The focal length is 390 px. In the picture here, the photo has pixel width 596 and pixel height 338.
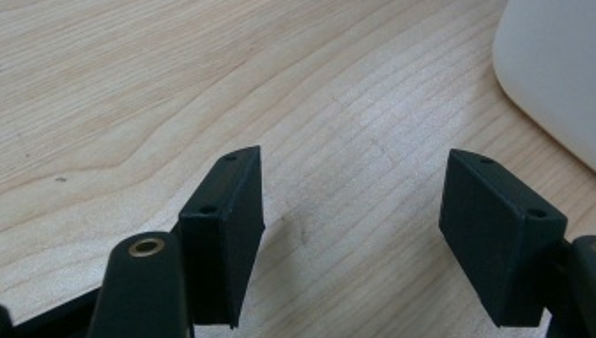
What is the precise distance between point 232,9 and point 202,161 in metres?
0.075

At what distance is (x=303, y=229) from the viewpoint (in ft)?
0.377

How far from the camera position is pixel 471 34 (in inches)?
5.79

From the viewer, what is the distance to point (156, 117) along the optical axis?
5.50 inches

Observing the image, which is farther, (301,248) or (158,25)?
(158,25)

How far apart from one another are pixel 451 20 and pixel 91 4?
0.156 m

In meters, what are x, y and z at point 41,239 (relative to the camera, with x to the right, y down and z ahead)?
(-0.078, 0.022, 0.121)

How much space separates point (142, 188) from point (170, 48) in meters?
0.062

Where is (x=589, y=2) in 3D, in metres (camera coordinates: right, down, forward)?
(0.073, -0.042, 0.091)

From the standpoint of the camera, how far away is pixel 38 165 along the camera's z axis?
0.134 meters

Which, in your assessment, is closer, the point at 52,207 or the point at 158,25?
the point at 52,207

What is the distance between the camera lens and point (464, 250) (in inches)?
3.39

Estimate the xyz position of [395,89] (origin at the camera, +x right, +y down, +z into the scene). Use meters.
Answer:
(0.035, -0.029, 0.137)

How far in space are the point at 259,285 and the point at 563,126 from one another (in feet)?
0.341

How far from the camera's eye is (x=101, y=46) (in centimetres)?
15.9

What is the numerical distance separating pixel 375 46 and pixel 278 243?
0.085 m

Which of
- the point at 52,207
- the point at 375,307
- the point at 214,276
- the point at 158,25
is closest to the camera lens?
the point at 214,276

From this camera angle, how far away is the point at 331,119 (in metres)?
0.133

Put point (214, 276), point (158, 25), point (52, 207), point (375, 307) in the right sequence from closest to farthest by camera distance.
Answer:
point (214, 276) → point (375, 307) → point (52, 207) → point (158, 25)

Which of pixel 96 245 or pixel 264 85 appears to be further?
pixel 264 85

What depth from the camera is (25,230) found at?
0.122m

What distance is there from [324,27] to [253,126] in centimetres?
5.4

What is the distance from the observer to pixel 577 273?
6.2 cm
